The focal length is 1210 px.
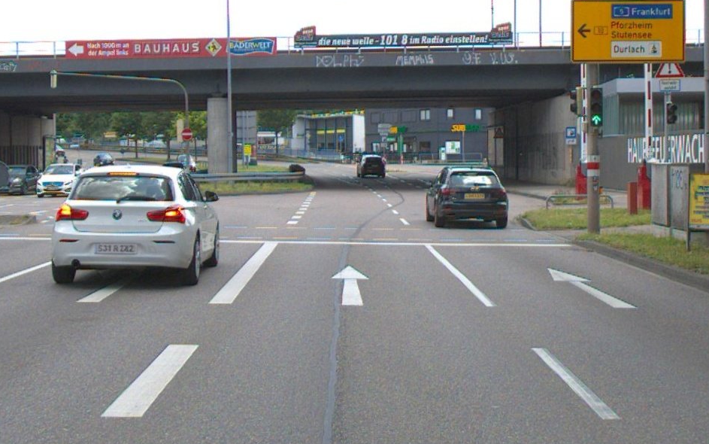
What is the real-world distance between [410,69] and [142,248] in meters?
55.1

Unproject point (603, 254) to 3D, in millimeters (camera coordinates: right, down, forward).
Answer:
(4267, 537, 20757)

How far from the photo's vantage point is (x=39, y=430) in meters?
7.03

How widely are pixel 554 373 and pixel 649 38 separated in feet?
61.1

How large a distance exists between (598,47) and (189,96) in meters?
49.9

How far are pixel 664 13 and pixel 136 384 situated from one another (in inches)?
805

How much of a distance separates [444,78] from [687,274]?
5271cm

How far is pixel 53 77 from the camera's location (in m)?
63.0

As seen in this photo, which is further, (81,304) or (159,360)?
(81,304)

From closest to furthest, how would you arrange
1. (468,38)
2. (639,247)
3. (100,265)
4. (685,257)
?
(100,265) < (685,257) < (639,247) < (468,38)

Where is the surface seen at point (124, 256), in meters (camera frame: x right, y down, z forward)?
(-2.70, 0.39, 14.36)

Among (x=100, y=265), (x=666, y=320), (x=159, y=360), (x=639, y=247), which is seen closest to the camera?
(x=159, y=360)

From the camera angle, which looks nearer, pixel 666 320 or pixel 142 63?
pixel 666 320

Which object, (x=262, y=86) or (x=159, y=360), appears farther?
(x=262, y=86)

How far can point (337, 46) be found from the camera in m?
66.5

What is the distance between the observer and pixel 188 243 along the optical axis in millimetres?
14656

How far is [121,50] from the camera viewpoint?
67948 millimetres

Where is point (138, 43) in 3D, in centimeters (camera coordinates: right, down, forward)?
(-1207, -953, 6780)

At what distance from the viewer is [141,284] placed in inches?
590

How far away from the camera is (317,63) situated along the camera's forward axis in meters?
66.7

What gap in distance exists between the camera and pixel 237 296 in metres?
14.0

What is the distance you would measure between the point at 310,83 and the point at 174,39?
313 inches

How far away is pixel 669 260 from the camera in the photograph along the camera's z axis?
17732mm
